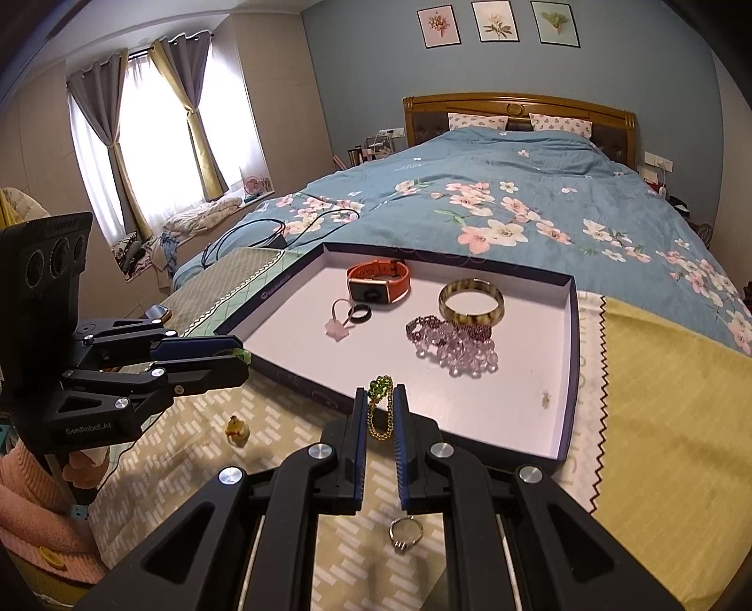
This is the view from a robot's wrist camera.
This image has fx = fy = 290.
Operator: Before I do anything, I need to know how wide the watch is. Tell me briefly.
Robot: Looks like 6.2 centimetres.
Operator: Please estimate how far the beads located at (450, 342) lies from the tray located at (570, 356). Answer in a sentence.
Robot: I get 9.7 centimetres.
